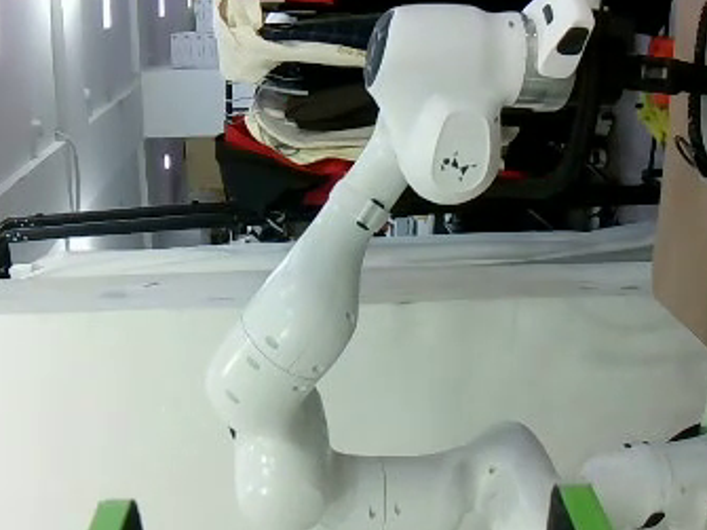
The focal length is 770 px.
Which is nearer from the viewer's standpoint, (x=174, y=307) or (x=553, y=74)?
(x=553, y=74)

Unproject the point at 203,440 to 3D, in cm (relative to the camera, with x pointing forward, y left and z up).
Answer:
(194.5, 39.3, -45.8)

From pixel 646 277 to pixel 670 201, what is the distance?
4.079 feet

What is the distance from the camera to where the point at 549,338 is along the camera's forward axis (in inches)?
79.29

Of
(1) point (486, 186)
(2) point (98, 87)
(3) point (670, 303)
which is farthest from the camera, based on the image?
(2) point (98, 87)

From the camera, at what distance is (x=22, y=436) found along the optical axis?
1906 mm

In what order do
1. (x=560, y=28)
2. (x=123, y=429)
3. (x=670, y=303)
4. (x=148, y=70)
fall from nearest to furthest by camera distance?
1. (x=560, y=28)
2. (x=670, y=303)
3. (x=123, y=429)
4. (x=148, y=70)

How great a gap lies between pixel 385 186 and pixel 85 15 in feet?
13.60

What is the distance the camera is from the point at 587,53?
2.085 feet

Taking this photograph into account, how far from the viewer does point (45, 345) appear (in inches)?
72.32

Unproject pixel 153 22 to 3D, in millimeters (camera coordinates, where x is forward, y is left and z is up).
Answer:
(6023, 1660, 2031)

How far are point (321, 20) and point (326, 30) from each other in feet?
0.10

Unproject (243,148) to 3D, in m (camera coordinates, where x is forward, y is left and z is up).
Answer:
(1.923, 0.279, 0.297)

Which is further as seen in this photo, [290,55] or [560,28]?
[290,55]

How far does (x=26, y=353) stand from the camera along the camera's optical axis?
72.42 inches

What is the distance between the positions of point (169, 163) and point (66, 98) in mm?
2027

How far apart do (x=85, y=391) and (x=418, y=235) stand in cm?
119.7

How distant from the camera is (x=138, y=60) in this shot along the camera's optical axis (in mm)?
5603

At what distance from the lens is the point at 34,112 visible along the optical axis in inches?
135.89

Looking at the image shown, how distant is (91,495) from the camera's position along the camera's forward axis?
1.98m

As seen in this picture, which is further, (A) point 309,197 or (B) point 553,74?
(A) point 309,197

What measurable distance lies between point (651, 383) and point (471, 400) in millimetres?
544

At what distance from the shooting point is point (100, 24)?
453.2cm
